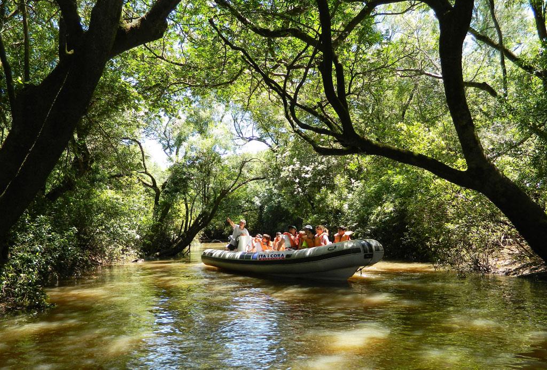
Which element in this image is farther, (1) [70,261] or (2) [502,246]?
(1) [70,261]

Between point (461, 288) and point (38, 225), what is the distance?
9.13 meters

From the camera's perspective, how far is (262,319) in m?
6.88

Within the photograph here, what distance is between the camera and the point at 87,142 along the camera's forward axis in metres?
12.3

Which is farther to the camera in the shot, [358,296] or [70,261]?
[70,261]

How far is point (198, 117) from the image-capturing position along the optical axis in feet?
88.2

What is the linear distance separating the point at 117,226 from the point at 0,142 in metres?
6.90

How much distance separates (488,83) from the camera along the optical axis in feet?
50.5

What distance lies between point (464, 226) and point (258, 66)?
6.45m

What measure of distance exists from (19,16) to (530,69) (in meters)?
12.5

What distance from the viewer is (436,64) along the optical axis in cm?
1486

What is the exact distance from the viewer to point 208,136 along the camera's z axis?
23844mm

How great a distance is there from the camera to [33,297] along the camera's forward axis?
750 centimetres

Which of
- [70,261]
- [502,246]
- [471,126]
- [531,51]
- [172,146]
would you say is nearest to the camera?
[471,126]

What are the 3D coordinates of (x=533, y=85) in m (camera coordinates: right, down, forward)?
(5.52, -2.12, 8.48)

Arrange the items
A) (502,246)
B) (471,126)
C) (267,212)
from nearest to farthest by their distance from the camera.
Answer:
(471,126)
(502,246)
(267,212)

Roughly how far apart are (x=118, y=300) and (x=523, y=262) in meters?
9.73

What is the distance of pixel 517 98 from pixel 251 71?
5.93 meters

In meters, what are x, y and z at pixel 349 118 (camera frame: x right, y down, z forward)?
(1.43, -1.26, 7.57)

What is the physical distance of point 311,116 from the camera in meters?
23.2

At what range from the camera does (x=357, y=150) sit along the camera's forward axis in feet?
27.7

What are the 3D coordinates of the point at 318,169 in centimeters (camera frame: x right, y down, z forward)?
(230, -79, 2034)

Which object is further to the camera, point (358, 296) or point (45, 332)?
point (358, 296)
